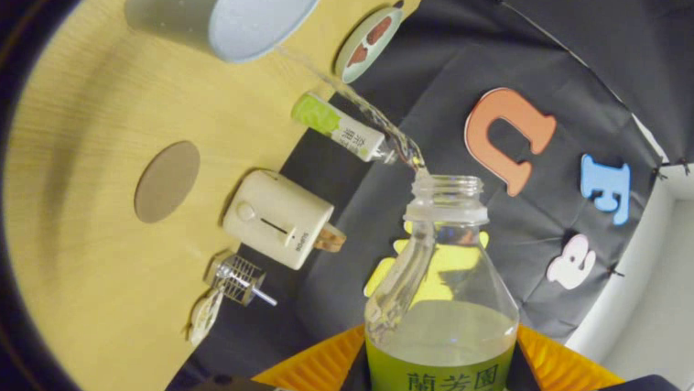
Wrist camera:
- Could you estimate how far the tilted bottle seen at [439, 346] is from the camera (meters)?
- That's 0.086 m.
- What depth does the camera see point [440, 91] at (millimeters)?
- Around 743 mm.
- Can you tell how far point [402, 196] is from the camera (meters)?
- Point [402, 196] sits about 0.793 m away.
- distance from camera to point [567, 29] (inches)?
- Its depth is about 23.5 in.
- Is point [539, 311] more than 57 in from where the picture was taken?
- No
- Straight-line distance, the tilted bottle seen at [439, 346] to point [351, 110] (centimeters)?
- Straight line: 73.5 cm.
